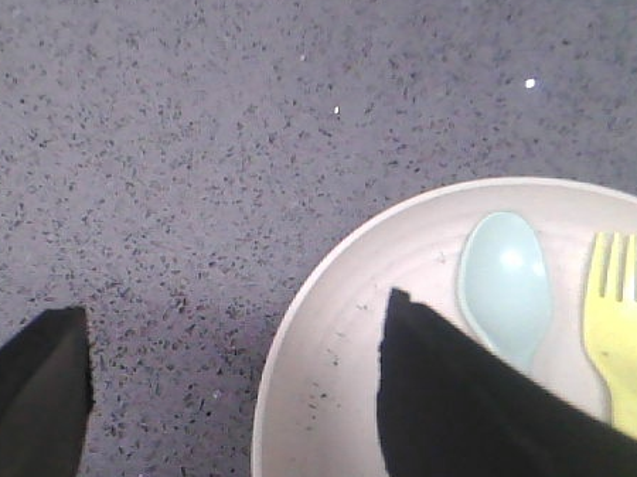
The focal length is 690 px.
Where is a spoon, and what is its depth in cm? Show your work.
Position in the image: (503, 279)
Opposite edges: (457, 292), (549, 292)
Size in pixels = 549 - 457 = 92 px
Actual size ≈ 3.4 cm
Depth = focal length · actual size / size in pixels = 690 · 3.4 / 92 = 25.5 cm
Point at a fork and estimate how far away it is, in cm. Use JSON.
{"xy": [622, 338], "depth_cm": 25.6}
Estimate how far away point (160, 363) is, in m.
0.26
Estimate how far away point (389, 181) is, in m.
0.29
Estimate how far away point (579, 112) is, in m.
0.30
